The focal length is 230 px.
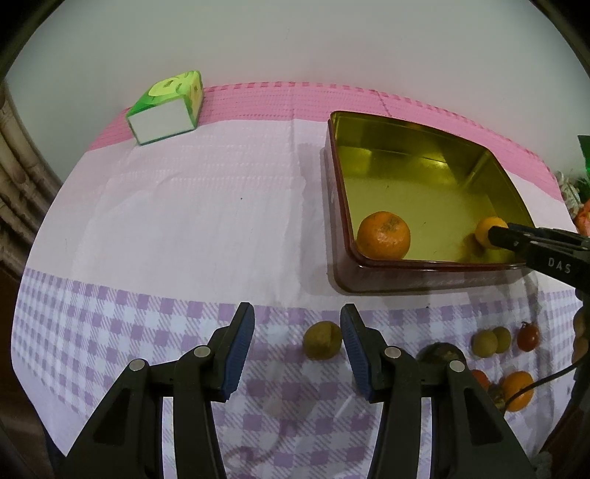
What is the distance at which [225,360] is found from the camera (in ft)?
0.240

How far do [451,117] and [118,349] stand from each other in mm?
619

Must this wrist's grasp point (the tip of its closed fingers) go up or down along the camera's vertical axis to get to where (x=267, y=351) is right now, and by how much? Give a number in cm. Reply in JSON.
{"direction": "down", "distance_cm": 3.4}

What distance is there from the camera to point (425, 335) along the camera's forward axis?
0.146 m

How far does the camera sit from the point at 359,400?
0.408ft

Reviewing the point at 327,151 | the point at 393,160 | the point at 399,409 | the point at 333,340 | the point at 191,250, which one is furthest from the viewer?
the point at 393,160

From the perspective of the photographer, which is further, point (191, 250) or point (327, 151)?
point (327, 151)

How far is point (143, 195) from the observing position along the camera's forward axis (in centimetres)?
20.6

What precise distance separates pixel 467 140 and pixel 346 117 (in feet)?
0.545

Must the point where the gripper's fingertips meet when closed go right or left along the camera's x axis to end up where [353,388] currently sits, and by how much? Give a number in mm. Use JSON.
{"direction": "right", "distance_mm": 39}

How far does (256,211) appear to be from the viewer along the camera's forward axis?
19.6cm

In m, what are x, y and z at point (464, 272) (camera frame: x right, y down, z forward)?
(0.119, 0.016, 0.128)

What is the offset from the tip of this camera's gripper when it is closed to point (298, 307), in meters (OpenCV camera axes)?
(0.002, 0.006, 0.025)

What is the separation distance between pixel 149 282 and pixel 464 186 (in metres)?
0.366

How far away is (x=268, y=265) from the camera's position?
0.563 ft

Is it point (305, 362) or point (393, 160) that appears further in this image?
point (393, 160)

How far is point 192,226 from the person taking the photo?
18.7 cm

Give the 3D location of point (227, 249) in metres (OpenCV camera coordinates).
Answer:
(-0.055, 0.000, 0.177)

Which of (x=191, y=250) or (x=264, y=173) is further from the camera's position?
(x=264, y=173)

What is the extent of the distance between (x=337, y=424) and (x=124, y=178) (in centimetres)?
34.2

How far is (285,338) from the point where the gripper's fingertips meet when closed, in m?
0.030

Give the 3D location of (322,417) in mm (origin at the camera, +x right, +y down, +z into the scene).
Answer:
(17, 111, 119)

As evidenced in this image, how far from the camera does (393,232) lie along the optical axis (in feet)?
0.491

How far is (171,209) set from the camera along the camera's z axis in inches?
7.73

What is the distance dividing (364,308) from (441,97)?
0.469 m

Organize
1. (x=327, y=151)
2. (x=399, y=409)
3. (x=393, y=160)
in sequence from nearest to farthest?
(x=399, y=409) → (x=327, y=151) → (x=393, y=160)

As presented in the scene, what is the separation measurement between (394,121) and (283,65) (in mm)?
260
